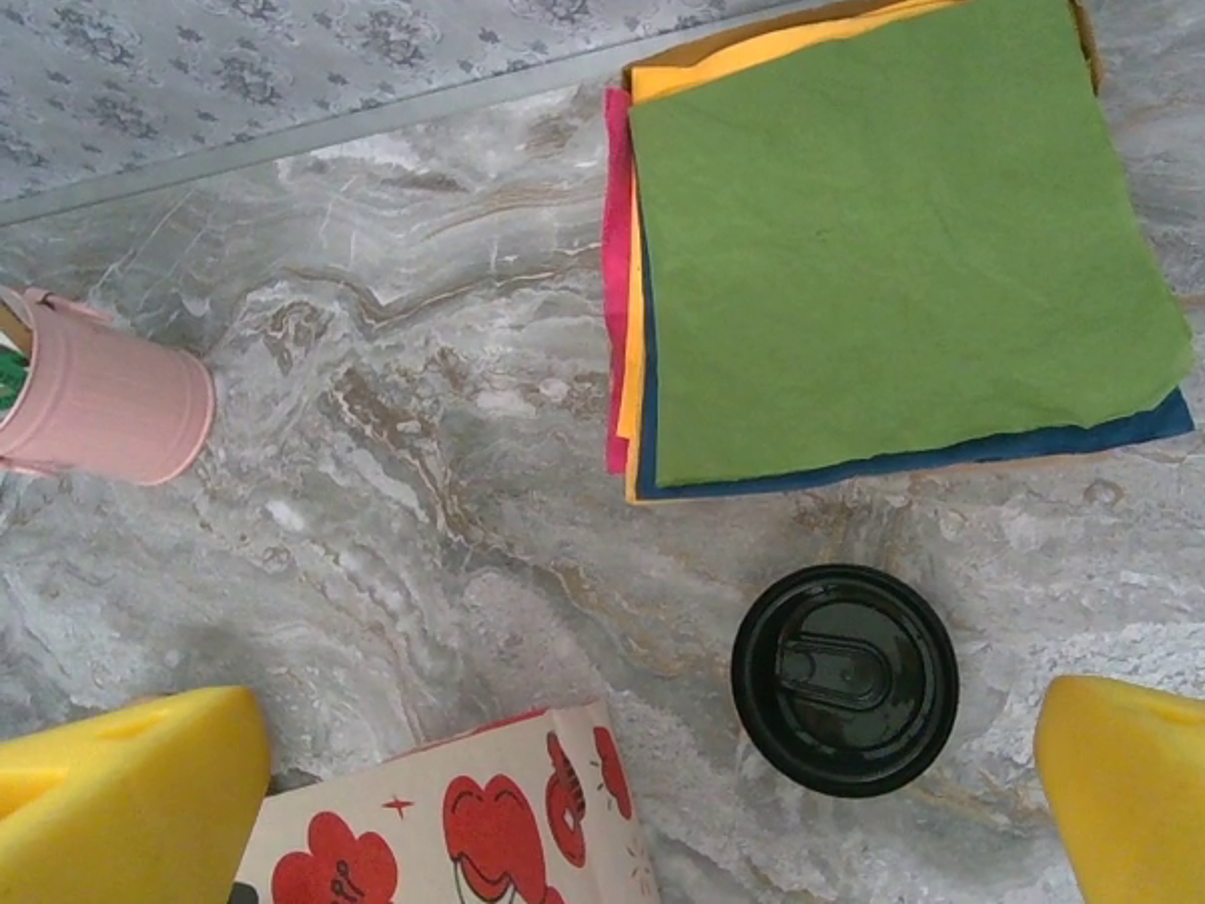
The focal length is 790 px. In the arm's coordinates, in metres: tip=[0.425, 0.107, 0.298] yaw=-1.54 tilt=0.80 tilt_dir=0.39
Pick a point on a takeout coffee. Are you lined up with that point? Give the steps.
Takeout coffee: at (845, 680)
Spot straight below the gripper: (860, 677)
Offset right in the picture: about -0.006 m
Offset up in the picture: about -0.001 m
Picture right, in the arm's axes = (cos(yaw), sin(yaw)) = (cos(-1.54), sin(-1.54)) = (0.031, -1.000)
Picture up, in the arm's axes = (-sin(yaw), cos(yaw)) = (1.000, 0.031)
Move = offset right * picture right + offset up * picture up = -0.006 * (0.031, -1.000) + (-0.001) * (1.000, 0.031) = (-0.001, 0.006) m
Target = tip + move = (0.425, 0.107) + (-0.001, 0.006) = (0.424, 0.113) m
Length of the move = sqrt((-0.001)^2 + 0.006^2) = 0.006 m
Lined up (within 0.02 m)? 0.006 < 0.02, so yes
